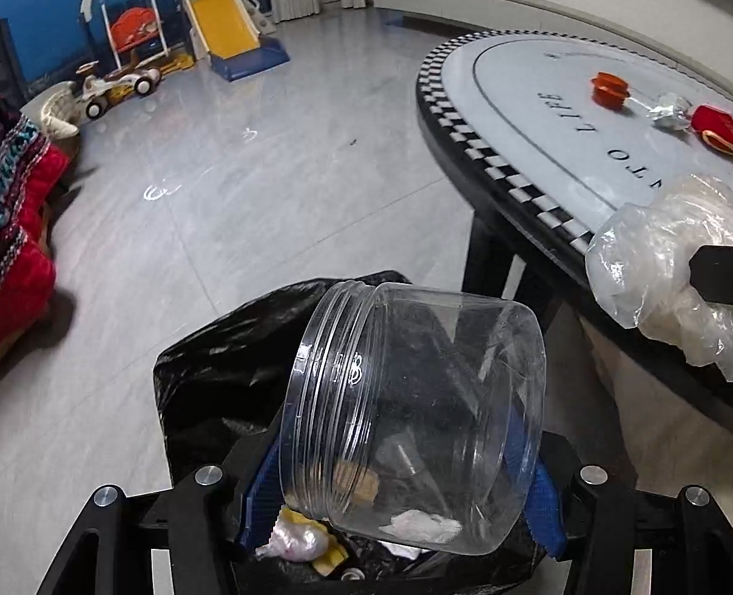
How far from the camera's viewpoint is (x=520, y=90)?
0.301m

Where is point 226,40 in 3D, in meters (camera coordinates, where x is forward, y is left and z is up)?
(1.807, 0.908, 1.585)

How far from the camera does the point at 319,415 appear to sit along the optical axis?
0.084m

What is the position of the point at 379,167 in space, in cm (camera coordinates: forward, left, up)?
(95.0, -3.0, 34.2)

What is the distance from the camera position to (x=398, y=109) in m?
1.173

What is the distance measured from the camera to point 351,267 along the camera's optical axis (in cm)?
73.9

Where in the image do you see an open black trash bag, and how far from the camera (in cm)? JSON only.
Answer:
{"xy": [207, 367], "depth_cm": 40.8}

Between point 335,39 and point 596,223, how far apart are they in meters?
2.440

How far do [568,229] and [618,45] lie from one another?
1542mm

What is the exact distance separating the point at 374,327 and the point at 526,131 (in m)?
0.235

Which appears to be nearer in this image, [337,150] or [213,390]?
[213,390]

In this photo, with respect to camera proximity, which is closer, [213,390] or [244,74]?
[213,390]

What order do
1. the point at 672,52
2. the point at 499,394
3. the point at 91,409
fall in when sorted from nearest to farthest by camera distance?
the point at 499,394
the point at 91,409
the point at 672,52

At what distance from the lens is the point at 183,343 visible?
0.396 m

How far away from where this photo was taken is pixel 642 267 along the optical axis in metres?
0.086

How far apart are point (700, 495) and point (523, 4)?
191.9 centimetres

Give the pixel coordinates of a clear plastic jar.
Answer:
(420,416)

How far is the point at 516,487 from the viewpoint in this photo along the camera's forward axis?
74mm

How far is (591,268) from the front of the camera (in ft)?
0.314
